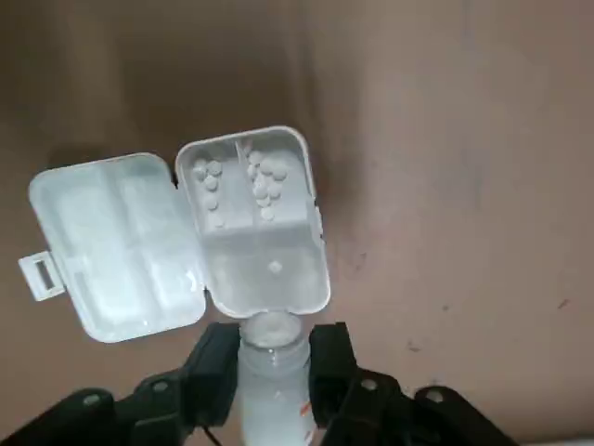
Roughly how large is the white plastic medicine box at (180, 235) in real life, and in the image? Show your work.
Actual size ≈ 16.2 cm
Endpoints: (20, 260), (319, 215)
Size in the image = sqrt((319 - 20)^2 + (260 - 215)^2) = 302 px
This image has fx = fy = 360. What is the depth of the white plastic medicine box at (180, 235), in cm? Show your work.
Depth = focal length * actual size / size in the image = 360 * 16.2 / 302 = 19.3 cm
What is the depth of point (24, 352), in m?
0.259
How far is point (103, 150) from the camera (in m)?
0.210
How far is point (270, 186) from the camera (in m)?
0.198
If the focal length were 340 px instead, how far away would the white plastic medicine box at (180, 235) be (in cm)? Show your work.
Depth = focal length * actual size / size in the image = 340 * 16.2 / 302 = 18.2 cm
